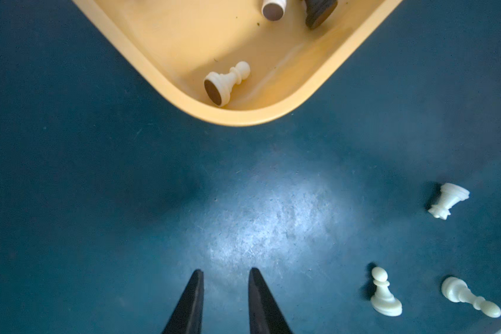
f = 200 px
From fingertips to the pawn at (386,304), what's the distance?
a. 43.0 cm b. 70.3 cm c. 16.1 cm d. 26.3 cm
c. 16.1 cm
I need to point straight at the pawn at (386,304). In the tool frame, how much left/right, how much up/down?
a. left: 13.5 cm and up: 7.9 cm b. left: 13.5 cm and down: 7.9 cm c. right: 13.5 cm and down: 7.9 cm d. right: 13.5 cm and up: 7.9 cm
c. right: 13.5 cm and down: 7.9 cm
